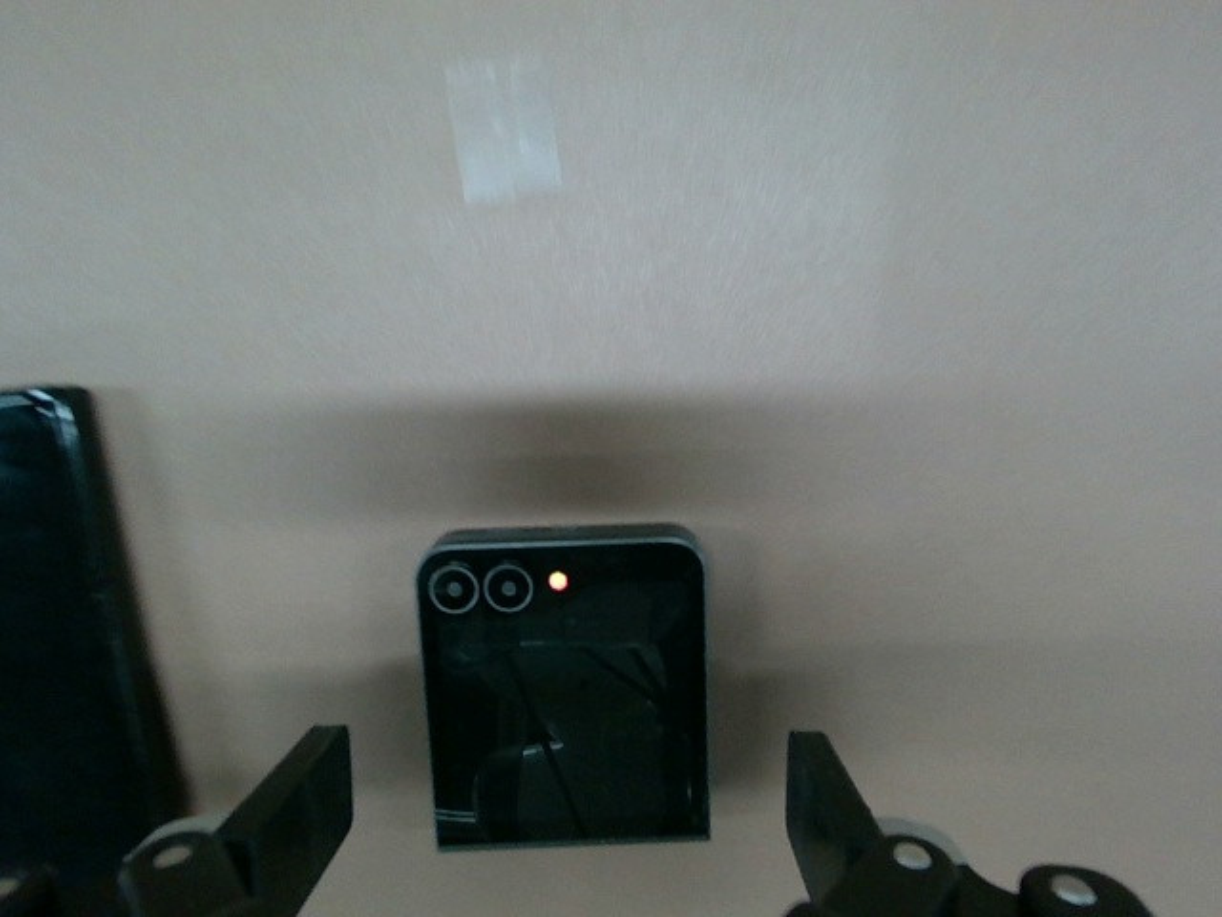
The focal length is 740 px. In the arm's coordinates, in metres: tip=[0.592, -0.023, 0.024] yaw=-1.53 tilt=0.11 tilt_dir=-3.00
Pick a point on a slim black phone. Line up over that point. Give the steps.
Slim black phone: at (67, 631)
Where the gripper would land: (574, 708)
Offset right in the picture ≈ -0.127 m
Offset up in the picture ≈ 0.019 m
Picture right, in the arm's axes = (cos(yaw), sin(yaw)) = (cos(-1.53), sin(-1.53)) = (0.041, -0.999)
Picture up, in the arm's axes = (-sin(yaw), cos(yaw)) = (0.999, 0.041)
Move = offset right × picture right + offset up × picture up = -0.127 × (0.041, -0.999) + 0.019 × (0.999, 0.041) = (0.014, 0.128) m
Goal = tip + move = (0.592, -0.023) + (0.014, 0.128) = (0.606, 0.105) m
Length of the move = √(0.014² + 0.128²) = 0.129 m
Already lined up (within 0.02 m)? 0.129 ≥ 0.02, so no
